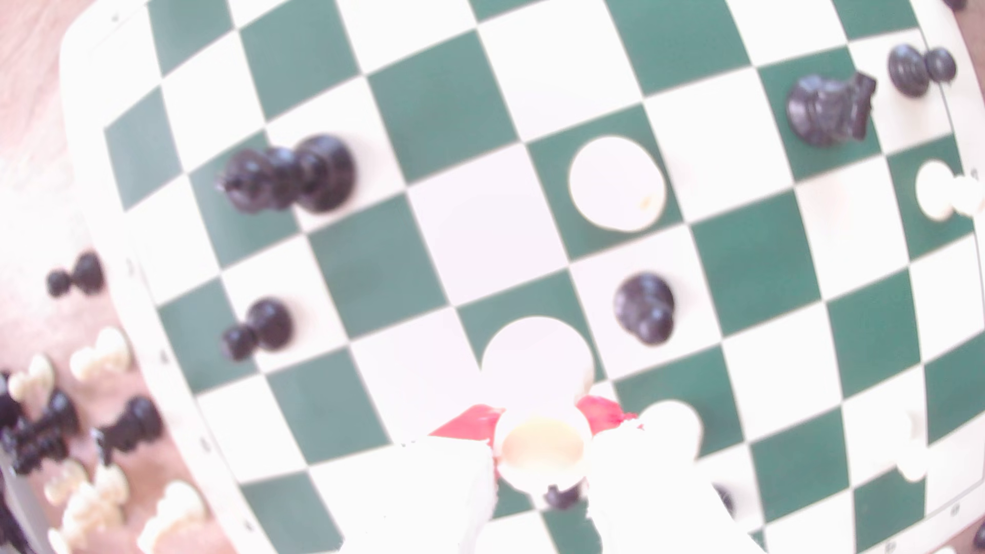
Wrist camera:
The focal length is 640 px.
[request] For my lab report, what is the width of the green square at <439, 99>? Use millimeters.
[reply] 35
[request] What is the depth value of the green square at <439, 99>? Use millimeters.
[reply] 179
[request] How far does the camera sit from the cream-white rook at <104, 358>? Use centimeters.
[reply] 19.7
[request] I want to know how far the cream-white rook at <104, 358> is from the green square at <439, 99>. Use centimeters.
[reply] 16.4
